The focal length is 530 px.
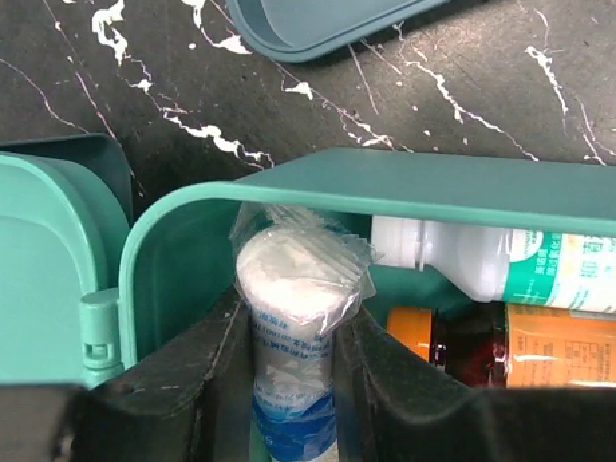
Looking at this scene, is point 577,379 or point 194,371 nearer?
point 194,371

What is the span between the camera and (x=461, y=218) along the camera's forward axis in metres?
0.090

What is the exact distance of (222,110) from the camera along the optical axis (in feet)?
0.729

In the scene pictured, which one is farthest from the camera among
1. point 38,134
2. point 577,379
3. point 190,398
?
point 38,134

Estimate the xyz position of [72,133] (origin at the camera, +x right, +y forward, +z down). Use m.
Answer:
(-0.110, 0.243, -0.046)

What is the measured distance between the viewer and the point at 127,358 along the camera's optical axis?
0.357ft

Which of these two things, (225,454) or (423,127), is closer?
(225,454)

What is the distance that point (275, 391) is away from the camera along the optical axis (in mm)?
134

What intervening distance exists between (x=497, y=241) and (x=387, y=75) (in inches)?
3.15

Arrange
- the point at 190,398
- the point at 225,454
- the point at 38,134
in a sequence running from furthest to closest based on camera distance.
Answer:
1. the point at 38,134
2. the point at 225,454
3. the point at 190,398

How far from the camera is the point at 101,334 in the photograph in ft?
0.351

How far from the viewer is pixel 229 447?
0.103 m

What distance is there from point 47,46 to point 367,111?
0.489 feet

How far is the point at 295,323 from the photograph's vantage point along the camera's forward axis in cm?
11.7

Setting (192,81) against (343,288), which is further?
(192,81)

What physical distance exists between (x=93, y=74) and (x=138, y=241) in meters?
0.162

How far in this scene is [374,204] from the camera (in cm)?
9.1

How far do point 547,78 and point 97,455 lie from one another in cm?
19.4

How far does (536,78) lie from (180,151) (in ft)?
0.482

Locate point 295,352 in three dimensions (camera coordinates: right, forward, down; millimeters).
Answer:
(-3, 124, 29)

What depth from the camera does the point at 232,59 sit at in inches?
8.51

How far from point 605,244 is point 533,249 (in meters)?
0.020

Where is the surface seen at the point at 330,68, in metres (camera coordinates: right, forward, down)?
(0.009, 0.208, -0.064)
